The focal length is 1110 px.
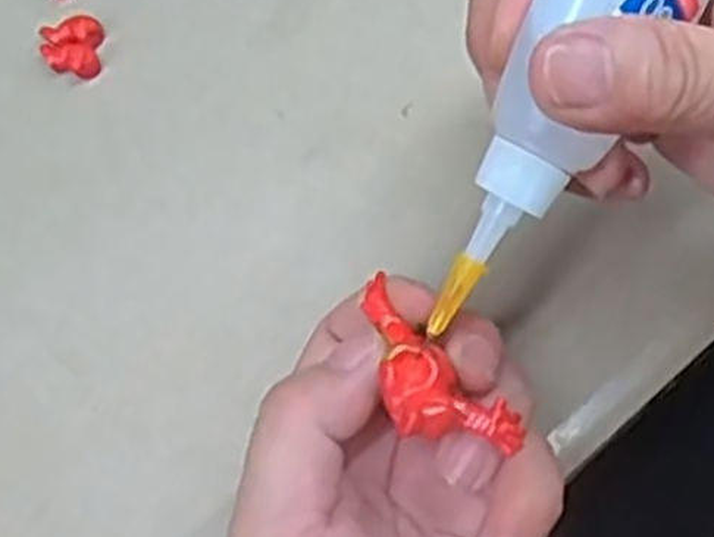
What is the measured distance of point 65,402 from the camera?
296mm

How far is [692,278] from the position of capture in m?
0.300

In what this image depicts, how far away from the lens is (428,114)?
31.7 cm

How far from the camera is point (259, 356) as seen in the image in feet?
0.979

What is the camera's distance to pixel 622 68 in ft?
0.658

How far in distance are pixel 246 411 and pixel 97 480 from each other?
0.140 feet

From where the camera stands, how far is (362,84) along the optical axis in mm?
323

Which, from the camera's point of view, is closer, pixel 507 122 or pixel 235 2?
pixel 507 122

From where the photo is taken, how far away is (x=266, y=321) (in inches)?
11.85

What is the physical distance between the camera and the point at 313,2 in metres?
0.333

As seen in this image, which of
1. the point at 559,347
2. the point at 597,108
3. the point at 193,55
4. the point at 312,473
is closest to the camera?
the point at 597,108

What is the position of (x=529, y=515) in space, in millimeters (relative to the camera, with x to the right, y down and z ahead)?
(37, 53, 237)

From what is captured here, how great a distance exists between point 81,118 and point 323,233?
0.081m

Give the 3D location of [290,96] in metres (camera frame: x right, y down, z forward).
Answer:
(-0.019, -0.050, 0.322)

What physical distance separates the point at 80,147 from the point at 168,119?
0.027 metres

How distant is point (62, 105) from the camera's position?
0.325 metres

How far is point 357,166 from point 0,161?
104mm

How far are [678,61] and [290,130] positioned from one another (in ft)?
0.458

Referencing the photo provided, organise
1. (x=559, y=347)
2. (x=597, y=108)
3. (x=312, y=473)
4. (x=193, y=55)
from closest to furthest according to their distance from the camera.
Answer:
1. (x=597, y=108)
2. (x=312, y=473)
3. (x=559, y=347)
4. (x=193, y=55)

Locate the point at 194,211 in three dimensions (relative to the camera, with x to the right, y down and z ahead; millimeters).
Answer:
(-46, -16, 311)

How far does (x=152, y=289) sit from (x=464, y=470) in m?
0.108

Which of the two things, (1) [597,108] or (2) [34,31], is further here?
(2) [34,31]
